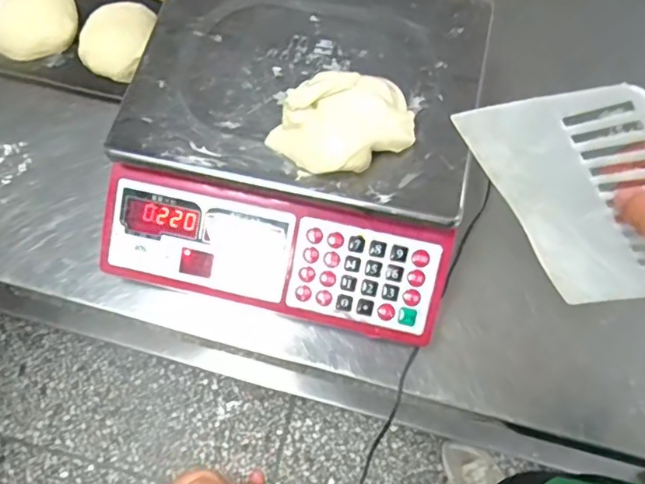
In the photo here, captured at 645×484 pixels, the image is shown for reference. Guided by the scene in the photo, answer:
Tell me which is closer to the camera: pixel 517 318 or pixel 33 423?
pixel 517 318

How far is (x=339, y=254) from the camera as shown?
0.47 meters

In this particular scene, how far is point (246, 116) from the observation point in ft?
1.53

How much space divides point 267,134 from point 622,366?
1.209 ft

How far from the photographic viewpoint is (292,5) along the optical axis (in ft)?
1.66

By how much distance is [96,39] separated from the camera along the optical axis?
1.994 ft

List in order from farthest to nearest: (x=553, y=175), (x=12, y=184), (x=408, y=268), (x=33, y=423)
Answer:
1. (x=33, y=423)
2. (x=12, y=184)
3. (x=408, y=268)
4. (x=553, y=175)

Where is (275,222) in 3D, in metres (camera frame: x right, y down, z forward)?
(-0.040, -0.016, 0.471)

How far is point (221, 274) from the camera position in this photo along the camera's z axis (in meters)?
0.48

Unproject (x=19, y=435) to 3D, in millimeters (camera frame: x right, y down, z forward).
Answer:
(-667, 426, 1218)

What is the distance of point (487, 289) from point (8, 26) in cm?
58.4

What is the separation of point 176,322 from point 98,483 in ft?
2.85

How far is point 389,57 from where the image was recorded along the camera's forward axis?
484 millimetres

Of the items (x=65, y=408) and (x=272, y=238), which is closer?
(x=272, y=238)

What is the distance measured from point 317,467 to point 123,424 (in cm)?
43.7

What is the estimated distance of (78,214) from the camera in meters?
0.55

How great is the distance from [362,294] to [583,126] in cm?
22.0

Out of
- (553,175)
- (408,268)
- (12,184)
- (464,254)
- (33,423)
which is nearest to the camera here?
(553,175)

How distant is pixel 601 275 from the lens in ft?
1.25

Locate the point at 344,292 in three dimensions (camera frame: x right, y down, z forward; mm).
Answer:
(18, 43, 469)

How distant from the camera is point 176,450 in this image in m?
1.19

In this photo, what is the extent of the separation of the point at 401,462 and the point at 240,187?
92.0 centimetres
